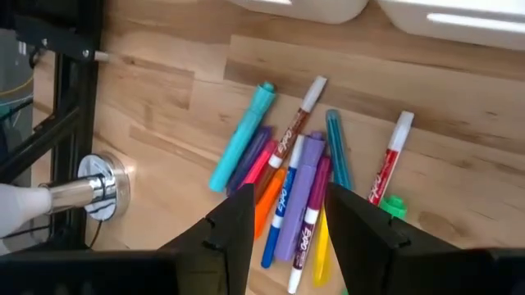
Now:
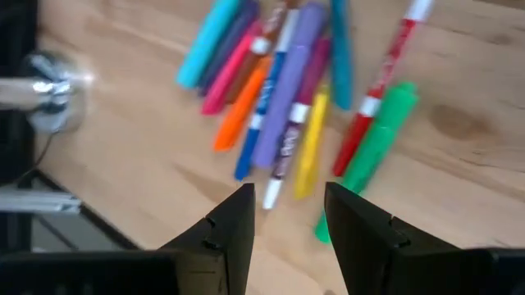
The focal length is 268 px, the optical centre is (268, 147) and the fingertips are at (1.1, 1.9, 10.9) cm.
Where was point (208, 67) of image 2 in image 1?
[234, 174]
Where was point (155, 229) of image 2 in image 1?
out of view
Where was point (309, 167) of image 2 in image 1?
[323, 260]
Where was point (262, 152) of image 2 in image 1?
[284, 247]
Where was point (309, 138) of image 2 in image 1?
[321, 235]
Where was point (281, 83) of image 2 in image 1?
[294, 192]
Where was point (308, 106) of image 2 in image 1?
[318, 210]
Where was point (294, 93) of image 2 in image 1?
[306, 201]
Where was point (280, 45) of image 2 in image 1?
[291, 162]
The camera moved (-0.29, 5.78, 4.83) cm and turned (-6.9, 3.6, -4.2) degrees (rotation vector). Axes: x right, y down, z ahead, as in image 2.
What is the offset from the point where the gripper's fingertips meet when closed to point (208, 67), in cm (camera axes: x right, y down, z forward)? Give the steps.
In image 1: (234, 174)
Lens distortion: small
With the camera's turn undone = (234, 174) rotated by (6.9, -3.6, 4.2) degrees = (216, 139)
Disparity in y = 139 - 67 = 72 px
Pixels from centre = 139 - 147 = -8 px
Depth = (focal length * move down - pixels from centre * move ahead) / disparity = (268 * 5.78 - (-8) * 4.83) / 72 = (1549.04 - (-38.64)) / 72 = 1587.68 / 72 = 22.1 cm
Right of the camera = (x - centre x) * depth / focal length = (208 - 268) * 22.1 / 268 = -4.9 cm
Down from the camera = (y - centre y) * depth / focal length = (67 - 147) * 22.1 / 268 = -6.6 cm
Offset = (right, down, depth) - fingertips = (-4.9, -6.6, 22.1) - (1.1, 1.9, 10.9) = (-6.0, -8.5, 11.2) cm
Is that point where the fingertips would close? no
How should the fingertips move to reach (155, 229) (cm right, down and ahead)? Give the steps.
In image 1: out of view, so can't triangulate
Depth: about 29.3 cm
Right of the camera = (x - centre x) * depth / focal length = (155 - 268) * 29.3 / 268 = -12.4 cm
Down from the camera = (y - centre y) * depth / focal length = (229 - 147) * 29.3 / 268 = 9.0 cm
Offset = (right, down, depth) - fingertips = (-12.4, 9.0, 29.3) - (1.1, 1.9, 10.9) = (-13.5, 7.1, 18.4) cm
Is that point where the fingertips would close? no
